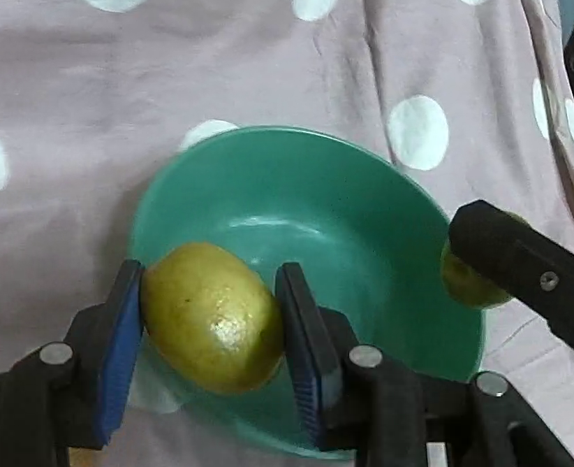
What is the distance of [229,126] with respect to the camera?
0.358 m

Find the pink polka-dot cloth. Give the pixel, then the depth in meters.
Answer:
(75,59), 0.254 meters

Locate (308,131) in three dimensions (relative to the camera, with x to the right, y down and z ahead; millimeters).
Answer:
(15, -67, 279)

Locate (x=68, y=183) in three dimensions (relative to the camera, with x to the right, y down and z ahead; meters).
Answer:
(-0.153, -0.032, 0.273)

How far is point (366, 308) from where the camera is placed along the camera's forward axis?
0.961 ft

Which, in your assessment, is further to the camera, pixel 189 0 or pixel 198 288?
pixel 189 0

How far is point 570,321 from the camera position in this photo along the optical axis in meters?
0.088

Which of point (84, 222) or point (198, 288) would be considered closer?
point (198, 288)

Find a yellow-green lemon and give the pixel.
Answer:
(211,328)

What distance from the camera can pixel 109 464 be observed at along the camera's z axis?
0.174 meters

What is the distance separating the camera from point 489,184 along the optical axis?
1.338ft

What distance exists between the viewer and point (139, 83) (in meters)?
0.299

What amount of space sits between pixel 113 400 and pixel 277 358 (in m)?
0.045

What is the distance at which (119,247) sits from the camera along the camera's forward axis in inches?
9.69

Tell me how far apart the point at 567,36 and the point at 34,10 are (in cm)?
91.2

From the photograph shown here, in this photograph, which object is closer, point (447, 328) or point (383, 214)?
point (447, 328)

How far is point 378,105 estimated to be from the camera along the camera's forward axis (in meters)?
0.393

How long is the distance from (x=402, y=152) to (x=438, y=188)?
0.050 metres

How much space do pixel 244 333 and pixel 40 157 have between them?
24.8 centimetres

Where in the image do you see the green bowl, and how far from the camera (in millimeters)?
[355, 213], 313 millimeters
